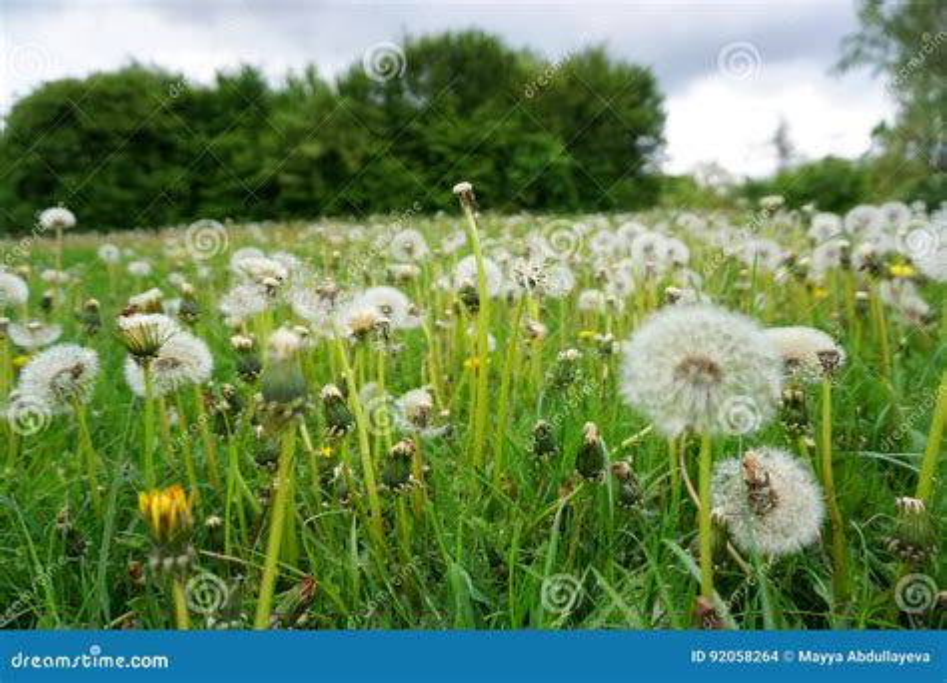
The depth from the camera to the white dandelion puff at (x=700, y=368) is 0.471 m.
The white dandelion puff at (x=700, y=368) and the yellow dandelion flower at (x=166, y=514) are 0.193 m apart.
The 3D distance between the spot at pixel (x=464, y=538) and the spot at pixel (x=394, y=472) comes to 0.054 m.
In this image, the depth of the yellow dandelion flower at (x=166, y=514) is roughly 0.454 m.
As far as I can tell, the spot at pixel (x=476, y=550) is 0.623 m from the camera.
